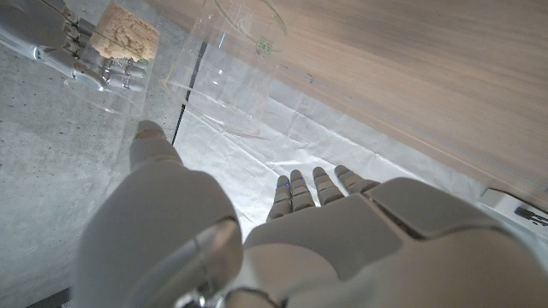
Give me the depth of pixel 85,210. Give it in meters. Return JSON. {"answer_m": 1.017}
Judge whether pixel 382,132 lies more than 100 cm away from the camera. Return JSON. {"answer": false}
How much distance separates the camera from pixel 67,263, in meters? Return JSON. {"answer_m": 1.081}
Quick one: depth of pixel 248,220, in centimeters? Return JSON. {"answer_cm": 87.2}
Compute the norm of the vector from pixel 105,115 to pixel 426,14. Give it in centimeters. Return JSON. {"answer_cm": 115.1}
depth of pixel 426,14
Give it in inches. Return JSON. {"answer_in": 5.0}
